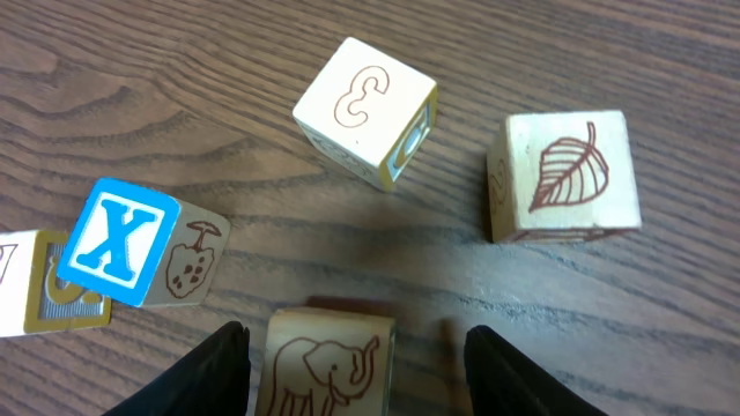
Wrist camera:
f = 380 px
1. If the arm picks up objects in order from the right of the image to the left, which does it grab first, the elephant cube located at (327, 364) or the letter cube located at (47, 305)?
the elephant cube
2. If the gripper slid straight sideways into the letter cube located at (47, 305), which side of the letter cube located at (47, 305), as the camera sees it, would not take the hit, left or right?
left
